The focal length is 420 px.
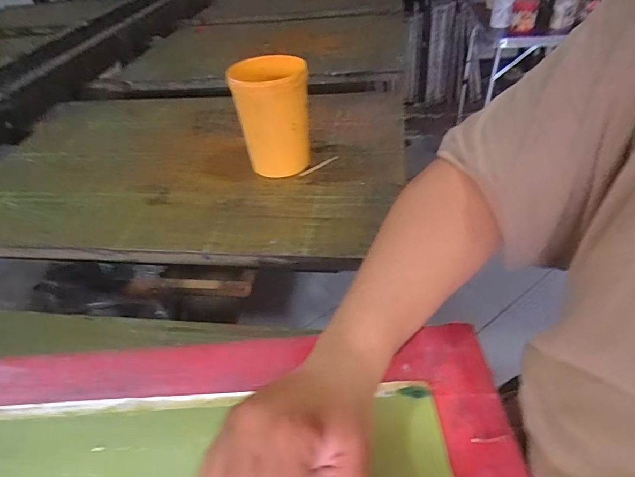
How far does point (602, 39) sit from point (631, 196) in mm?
82

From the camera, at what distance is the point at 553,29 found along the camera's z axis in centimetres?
164.4

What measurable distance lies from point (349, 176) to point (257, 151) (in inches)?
4.59

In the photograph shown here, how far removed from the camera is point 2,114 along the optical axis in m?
0.840

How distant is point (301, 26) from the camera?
1151mm

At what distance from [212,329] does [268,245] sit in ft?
0.352

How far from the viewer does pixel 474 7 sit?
2.169 metres

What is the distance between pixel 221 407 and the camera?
270 millimetres

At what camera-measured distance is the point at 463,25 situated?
7.032 ft

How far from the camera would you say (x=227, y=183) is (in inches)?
20.52

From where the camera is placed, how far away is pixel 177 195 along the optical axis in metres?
0.515

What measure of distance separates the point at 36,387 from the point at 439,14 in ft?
7.634

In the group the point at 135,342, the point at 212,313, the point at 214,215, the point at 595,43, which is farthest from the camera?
the point at 212,313

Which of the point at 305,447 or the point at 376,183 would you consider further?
the point at 376,183

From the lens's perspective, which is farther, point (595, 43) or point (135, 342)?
point (135, 342)

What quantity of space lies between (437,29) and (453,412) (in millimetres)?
2224

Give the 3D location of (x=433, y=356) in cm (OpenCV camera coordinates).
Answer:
(7.9, 8.0, 28.6)

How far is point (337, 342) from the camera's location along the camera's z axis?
0.823 feet

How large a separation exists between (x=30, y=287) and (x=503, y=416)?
1134 mm

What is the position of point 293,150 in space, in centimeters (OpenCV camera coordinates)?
(-2.9, -10.9, 52.0)

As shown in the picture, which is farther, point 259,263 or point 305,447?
point 259,263

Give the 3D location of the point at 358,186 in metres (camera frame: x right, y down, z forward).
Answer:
(0.049, -0.061, 0.496)

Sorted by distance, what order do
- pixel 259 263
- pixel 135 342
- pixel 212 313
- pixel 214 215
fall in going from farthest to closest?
pixel 212 313
pixel 214 215
pixel 259 263
pixel 135 342
